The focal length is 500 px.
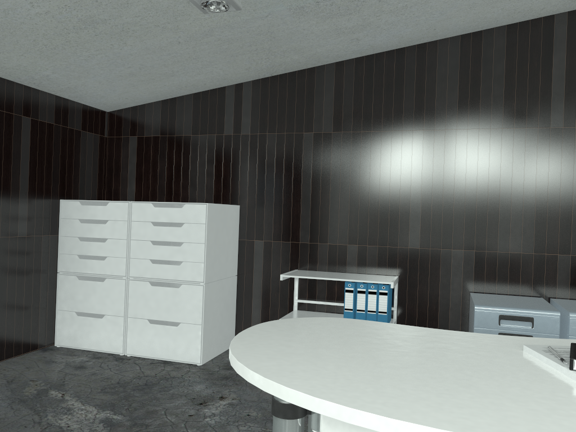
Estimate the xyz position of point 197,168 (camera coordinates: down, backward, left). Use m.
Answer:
(-0.40, -4.25, 0.77)

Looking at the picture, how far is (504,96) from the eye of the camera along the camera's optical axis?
3550 millimetres

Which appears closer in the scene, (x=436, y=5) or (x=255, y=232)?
(x=436, y=5)

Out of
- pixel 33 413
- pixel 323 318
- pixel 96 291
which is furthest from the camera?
pixel 96 291

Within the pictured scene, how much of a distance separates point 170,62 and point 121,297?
5.82 feet

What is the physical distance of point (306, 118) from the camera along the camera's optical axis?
3.98 m

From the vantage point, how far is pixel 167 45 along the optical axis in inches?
128

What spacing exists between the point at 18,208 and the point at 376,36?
285 cm

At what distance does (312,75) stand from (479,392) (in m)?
3.30

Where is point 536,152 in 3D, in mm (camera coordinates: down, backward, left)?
(-444, -3472, -1729)

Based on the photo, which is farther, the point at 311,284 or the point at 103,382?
the point at 311,284

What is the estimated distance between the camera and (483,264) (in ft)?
11.7

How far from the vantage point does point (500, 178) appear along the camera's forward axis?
139 inches

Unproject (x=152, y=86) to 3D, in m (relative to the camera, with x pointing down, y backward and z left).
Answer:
(-1.04, -4.01, 1.09)

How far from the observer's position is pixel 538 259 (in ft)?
11.3

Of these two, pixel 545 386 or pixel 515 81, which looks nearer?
pixel 545 386

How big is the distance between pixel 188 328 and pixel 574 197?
2.84m

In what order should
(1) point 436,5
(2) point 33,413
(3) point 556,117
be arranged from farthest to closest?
(3) point 556,117, (1) point 436,5, (2) point 33,413

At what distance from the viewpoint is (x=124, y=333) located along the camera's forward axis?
3.77 metres

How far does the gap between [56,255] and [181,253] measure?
1142mm

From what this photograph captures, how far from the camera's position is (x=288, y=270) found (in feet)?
13.1

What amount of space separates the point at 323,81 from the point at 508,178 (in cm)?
156

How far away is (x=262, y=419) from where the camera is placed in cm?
270
